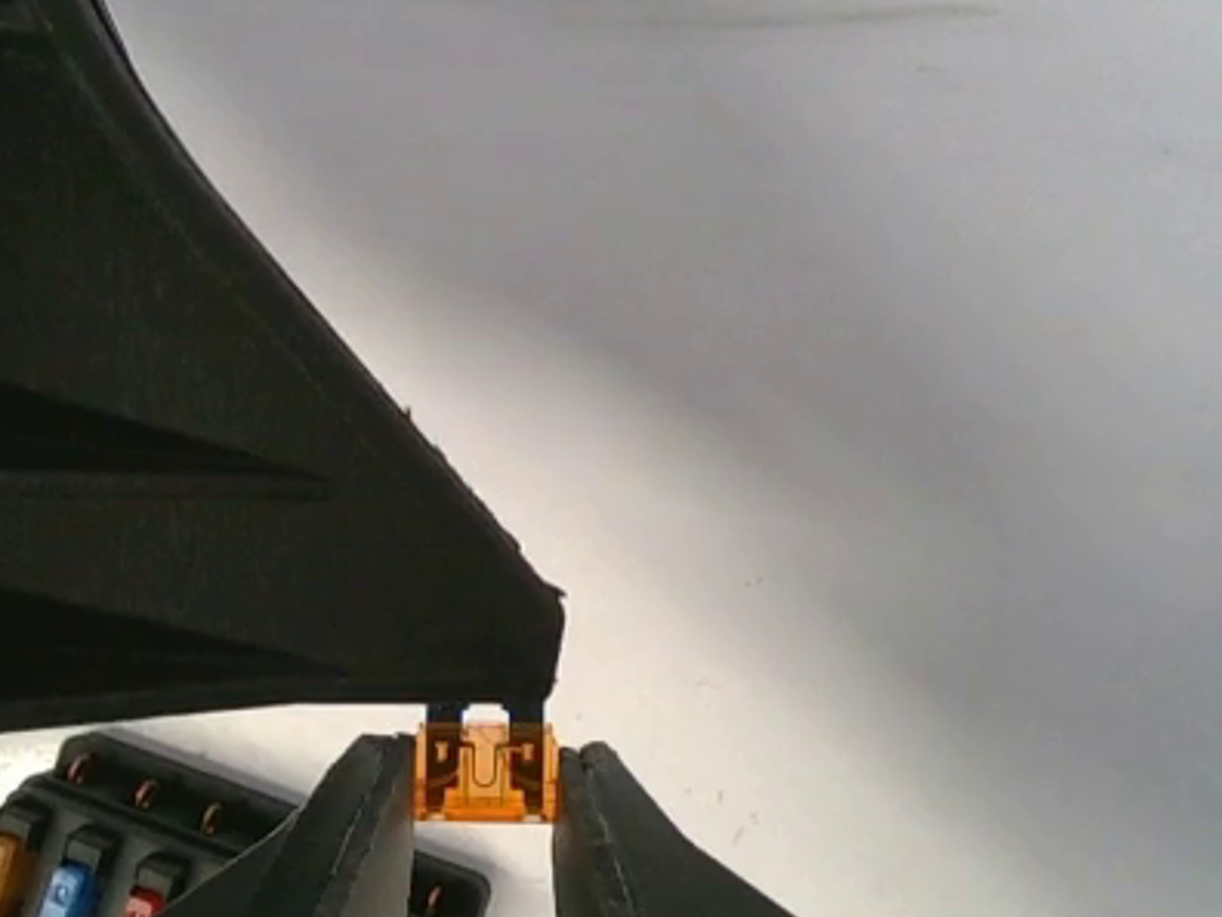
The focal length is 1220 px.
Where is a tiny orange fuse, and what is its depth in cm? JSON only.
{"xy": [486, 767], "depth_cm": 14.4}
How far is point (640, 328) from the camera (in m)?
0.24
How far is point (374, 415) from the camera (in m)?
0.13
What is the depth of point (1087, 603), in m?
0.23
